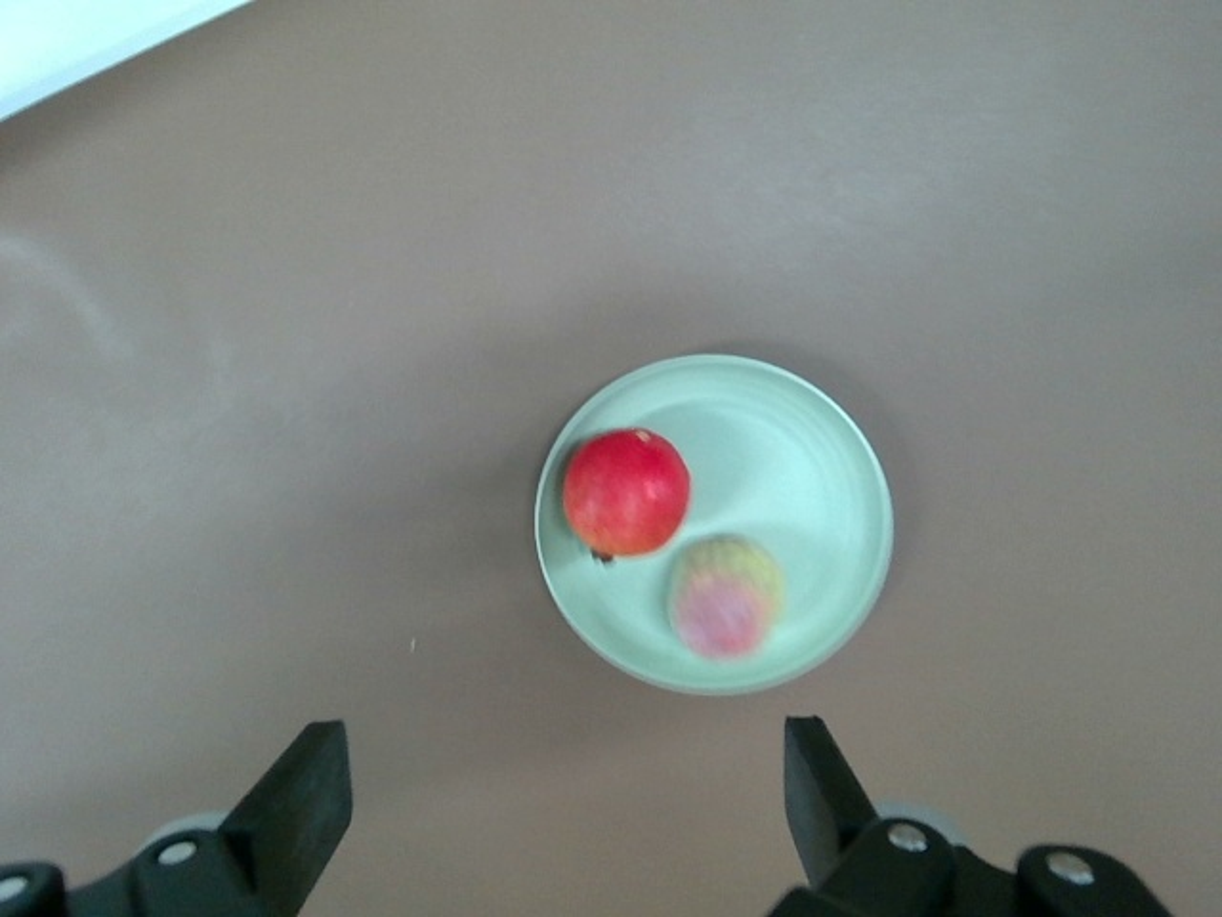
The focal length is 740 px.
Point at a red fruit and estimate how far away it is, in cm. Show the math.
Pixel: (625, 478)
Opposite edges: (564, 493), (688, 493)
Size in the image = 688 - 564 = 124 px
True size ≈ 7.5 cm
Distance = focal length · true size / size in the image = 740 · 7.5 / 124 = 44.8 cm
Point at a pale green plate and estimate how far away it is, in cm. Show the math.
Pixel: (787, 476)
Opposite edges: (535, 524), (892, 524)
Size in the image = 892 - 535 = 357 px
True size ≈ 23.0 cm
Distance = focal length · true size / size in the image = 740 · 23.0 / 357 = 47.7 cm
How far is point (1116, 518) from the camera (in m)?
0.47
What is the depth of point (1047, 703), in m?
0.50
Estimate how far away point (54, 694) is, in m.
0.60
